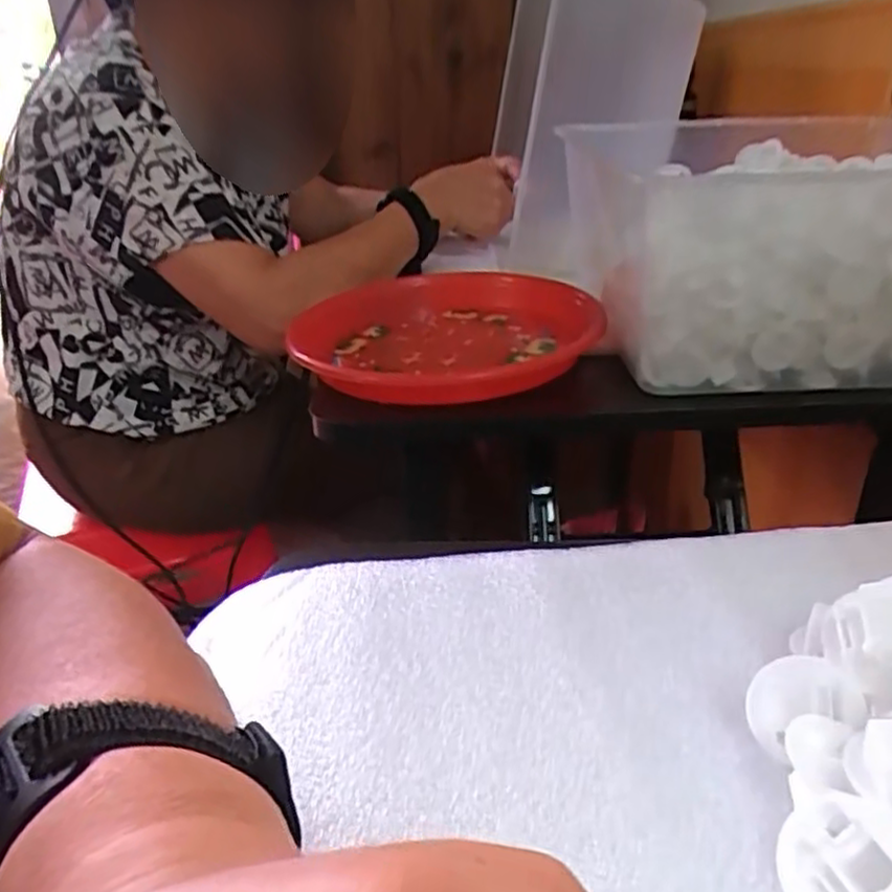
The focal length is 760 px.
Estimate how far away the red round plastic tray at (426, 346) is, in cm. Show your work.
Endpoints: (285, 337), (601, 337)
Physical span: about 24.2 cm
Apparent span = 601 - 285 = 316 px
Depth = focal length * physical span / apparent span = 760 * 24.2 / 316 = 58.2 cm
